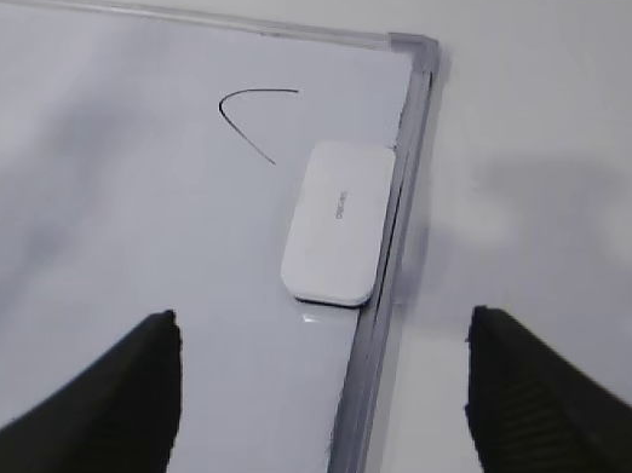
depth from camera for the eraser at pixel (337, 221)
Use a full sentence.
Along the camera's viewing axis, the eraser at pixel (337, 221) is 38.5 centimeters out.
camera distance: the surface at (344, 78) less than the surface at (417, 367)? Reply YES or NO.
NO
depth of the surface at (373, 205)
Use a full sentence.
Measured from the camera, the surface at (373, 205) is 39.2 centimeters away.
